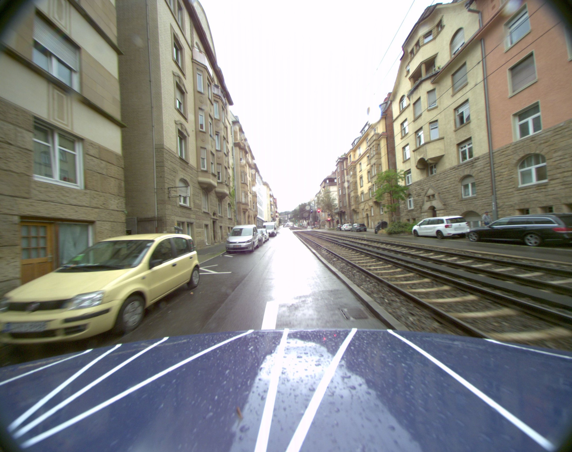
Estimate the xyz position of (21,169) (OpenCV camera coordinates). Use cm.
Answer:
(-695, -154, 526)

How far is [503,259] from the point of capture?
7.09m

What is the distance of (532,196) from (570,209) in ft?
5.99

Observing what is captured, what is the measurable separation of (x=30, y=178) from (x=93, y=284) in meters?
5.20

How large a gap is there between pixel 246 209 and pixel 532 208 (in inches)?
1174

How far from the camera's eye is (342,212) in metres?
58.1

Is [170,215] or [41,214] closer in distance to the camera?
[41,214]

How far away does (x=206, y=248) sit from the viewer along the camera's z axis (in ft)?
54.3

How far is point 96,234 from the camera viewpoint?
284 inches

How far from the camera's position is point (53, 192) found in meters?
5.96

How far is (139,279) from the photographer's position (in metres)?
3.45

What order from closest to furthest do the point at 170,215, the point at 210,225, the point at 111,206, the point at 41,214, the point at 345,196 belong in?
1. the point at 41,214
2. the point at 111,206
3. the point at 170,215
4. the point at 210,225
5. the point at 345,196

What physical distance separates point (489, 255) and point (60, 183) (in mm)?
15238

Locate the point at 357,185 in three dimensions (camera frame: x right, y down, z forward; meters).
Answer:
(15.66, -9.48, 44.55)

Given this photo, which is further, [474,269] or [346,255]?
[346,255]

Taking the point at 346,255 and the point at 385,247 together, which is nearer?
the point at 346,255

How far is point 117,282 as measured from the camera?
3.19m

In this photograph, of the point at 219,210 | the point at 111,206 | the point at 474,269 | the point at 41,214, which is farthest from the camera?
the point at 219,210

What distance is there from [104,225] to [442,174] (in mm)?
26802

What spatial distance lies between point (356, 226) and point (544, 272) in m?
28.7

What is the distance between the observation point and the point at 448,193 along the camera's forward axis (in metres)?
19.8

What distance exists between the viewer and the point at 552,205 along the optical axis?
12.2 m

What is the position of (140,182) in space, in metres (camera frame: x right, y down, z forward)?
(-8.36, -2.63, 11.46)
